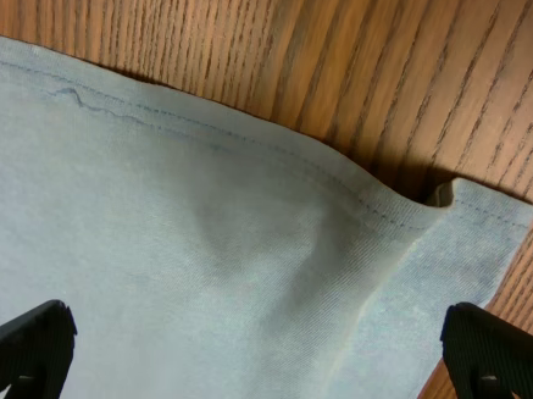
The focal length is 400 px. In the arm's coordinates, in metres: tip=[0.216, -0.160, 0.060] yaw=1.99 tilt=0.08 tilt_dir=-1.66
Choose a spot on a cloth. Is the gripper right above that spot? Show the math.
Cloth: pixel (256, 277)
Going straight down, the gripper lands at: (270, 199)
Error right in the picture ~ -0.006 m
Error up in the picture ~ -0.038 m
Picture right, in the arm's axes = (cos(yaw), sin(yaw)) = (cos(1.99), sin(1.99)) = (-0.407, 0.913)
Picture up, in the arm's axes = (-sin(yaw), cos(yaw)) = (-0.913, -0.407)
Move = error right * picture right + error up * picture up = -0.006 * (-0.407, 0.913) + (-0.038) * (-0.913, -0.407) = (0.037, 0.010) m
Target = tip + move = (0.216, -0.160) + (0.037, 0.010) = (0.253, -0.150) m
Distance to move = sqrt(0.037**2 + 0.010**2) = 0.038 m
Lined up (within 0.02 m)? 0.038 >= 0.02, so no
